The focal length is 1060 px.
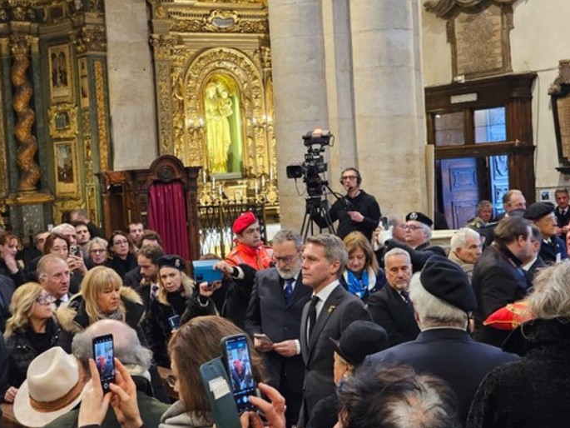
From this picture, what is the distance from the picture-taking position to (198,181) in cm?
2048

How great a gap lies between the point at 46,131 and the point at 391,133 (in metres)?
8.15

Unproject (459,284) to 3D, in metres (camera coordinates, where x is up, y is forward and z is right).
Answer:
(-0.28, 4.16, 0.68)

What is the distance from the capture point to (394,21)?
12.4 metres

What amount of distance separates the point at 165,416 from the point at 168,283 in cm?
400

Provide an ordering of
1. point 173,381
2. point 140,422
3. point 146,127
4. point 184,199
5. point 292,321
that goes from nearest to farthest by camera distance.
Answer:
point 140,422, point 173,381, point 292,321, point 184,199, point 146,127

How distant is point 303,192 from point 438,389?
9982 mm

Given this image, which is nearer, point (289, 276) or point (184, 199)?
point (289, 276)

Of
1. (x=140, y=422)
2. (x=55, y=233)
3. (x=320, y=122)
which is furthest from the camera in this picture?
(x=320, y=122)

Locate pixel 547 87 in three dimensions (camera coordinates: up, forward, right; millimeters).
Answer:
(2281, 19228, 4743)

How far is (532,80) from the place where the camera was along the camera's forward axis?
19525 mm

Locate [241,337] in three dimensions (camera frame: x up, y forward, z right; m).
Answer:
(-0.36, 3.09, -0.13)

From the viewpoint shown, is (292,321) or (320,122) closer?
(292,321)

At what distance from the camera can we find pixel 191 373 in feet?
11.4

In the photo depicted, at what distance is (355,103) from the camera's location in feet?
41.6

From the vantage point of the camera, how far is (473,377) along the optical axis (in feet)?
12.9

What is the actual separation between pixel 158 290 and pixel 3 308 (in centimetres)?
116

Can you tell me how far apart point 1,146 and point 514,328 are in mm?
15059

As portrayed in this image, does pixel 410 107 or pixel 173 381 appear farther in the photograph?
pixel 410 107

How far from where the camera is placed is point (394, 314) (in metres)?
6.15

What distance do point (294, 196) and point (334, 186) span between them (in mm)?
774

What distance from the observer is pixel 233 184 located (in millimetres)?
21234

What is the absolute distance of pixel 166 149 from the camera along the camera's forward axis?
18.5 m
